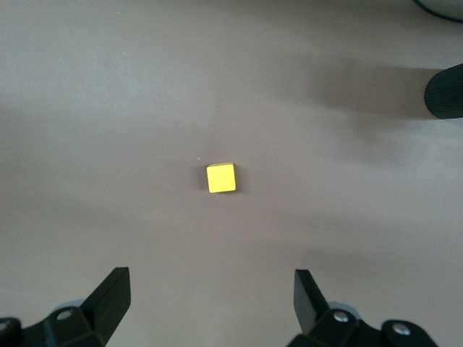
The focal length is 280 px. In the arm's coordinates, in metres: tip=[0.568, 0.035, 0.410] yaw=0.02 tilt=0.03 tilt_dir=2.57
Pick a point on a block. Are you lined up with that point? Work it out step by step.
Block: pixel (221, 173)
Where the gripper would land: (230, 187)
Error right in the picture ≈ -0.018 m
Error up in the picture ≈ 0.025 m
Picture right, in the arm's axes = (cos(yaw), sin(yaw)) = (cos(0.02), sin(0.02)) = (1.000, 0.020)
Picture up, in the arm's axes = (-sin(yaw), cos(yaw)) = (-0.020, 1.000)
Move = error right * picture right + error up * picture up = -0.018 * (1.000, 0.020) + 0.025 * (-0.020, 1.000) = (-0.018, 0.025) m
Target = tip + move = (0.568, 0.035) + (-0.018, 0.025) = (0.550, 0.060) m
Length of the move = sqrt((-0.018)^2 + 0.025^2) = 0.031 m
Lined up (within 0.02 m)? 0.031 >= 0.02, so no
